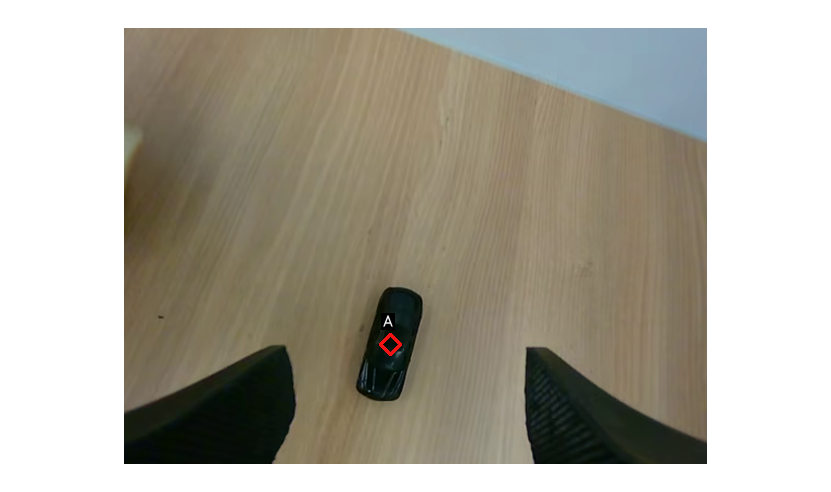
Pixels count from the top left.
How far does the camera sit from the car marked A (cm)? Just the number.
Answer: 25
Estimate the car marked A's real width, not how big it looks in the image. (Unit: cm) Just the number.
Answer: 3
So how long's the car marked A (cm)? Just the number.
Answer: 7
